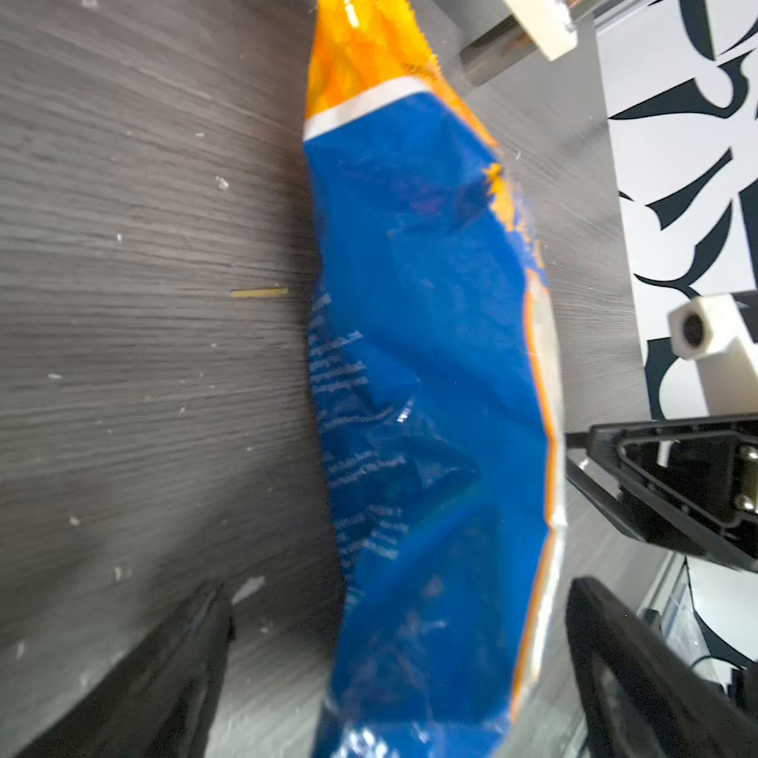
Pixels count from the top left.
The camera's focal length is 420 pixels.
Which way to the blue-orange bag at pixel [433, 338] from the tool tip, left or right?
Right.
How far in front of the end effector tip, along its axis, is the blue-orange bag? Report lengths in inches. A rough figure will do.
2 inches.
